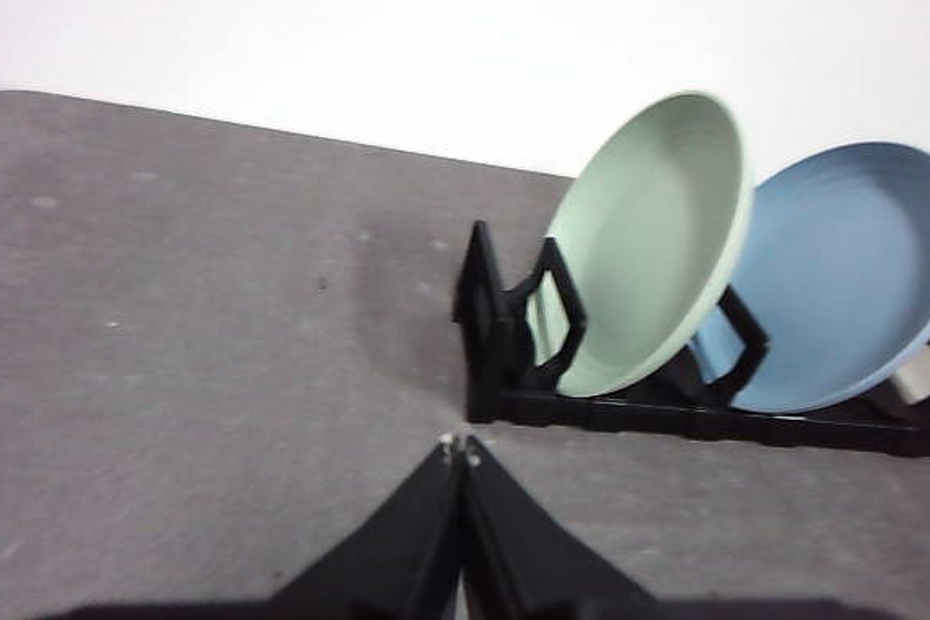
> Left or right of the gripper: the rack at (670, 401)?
right
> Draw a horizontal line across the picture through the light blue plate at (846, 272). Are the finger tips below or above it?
below
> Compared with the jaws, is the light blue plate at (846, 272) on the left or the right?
right
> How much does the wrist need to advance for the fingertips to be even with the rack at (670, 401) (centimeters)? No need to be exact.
31 cm
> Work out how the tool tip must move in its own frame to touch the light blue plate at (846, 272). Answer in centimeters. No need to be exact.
right 25 cm, then down 7 cm, then forward 35 cm
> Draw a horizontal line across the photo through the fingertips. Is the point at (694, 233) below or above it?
above
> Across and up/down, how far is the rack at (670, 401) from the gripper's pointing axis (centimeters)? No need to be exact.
right 14 cm, then down 15 cm
